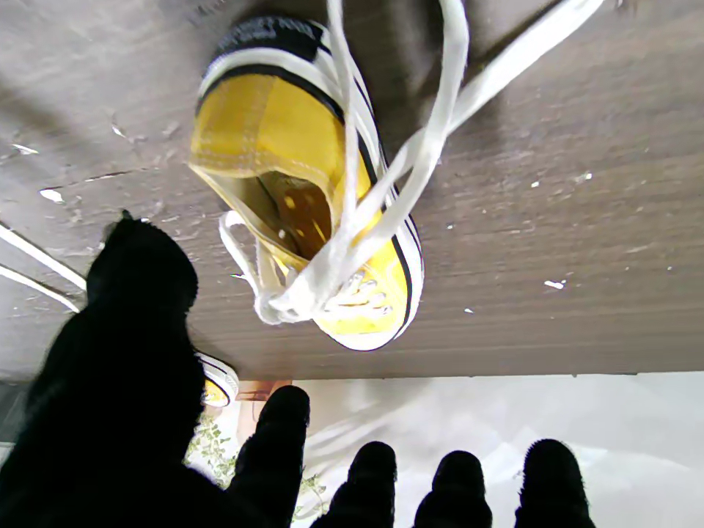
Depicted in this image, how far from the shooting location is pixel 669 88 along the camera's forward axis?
0.161m

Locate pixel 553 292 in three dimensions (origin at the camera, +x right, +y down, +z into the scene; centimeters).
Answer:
(15.9, 2.3, 31.9)

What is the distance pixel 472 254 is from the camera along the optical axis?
276mm

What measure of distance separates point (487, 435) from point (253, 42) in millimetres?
498

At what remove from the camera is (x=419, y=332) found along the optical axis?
40.5 cm

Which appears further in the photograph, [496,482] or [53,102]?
[496,482]

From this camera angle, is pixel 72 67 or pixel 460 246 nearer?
pixel 72 67

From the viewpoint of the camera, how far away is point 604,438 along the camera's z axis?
45.8 centimetres

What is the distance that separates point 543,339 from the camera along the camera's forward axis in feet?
1.340

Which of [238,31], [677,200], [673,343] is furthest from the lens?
[673,343]

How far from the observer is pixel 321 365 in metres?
0.525

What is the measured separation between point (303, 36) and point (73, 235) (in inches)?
9.31

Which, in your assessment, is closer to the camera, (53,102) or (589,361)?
(53,102)

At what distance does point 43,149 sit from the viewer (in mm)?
208

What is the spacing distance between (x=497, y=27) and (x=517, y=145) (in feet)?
0.197

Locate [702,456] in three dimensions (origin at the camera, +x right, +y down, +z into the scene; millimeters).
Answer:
(383, 210, 429)

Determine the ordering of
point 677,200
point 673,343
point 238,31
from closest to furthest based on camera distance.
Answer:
1. point 238,31
2. point 677,200
3. point 673,343

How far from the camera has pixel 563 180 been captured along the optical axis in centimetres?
20.9

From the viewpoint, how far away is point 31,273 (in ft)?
1.088

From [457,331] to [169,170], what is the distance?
30.0cm

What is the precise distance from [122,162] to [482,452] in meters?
0.482

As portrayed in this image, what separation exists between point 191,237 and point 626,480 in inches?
20.18

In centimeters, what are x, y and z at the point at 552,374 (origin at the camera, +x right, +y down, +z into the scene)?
(25.5, 14.1, 50.6)
